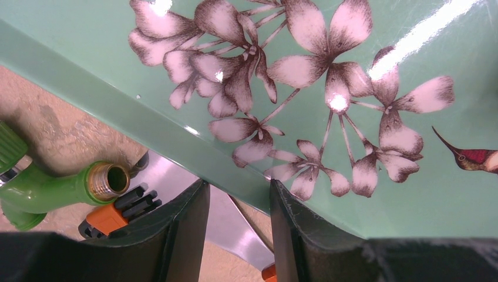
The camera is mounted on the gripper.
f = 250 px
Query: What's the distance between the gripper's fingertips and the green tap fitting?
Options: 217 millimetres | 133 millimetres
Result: 133 millimetres
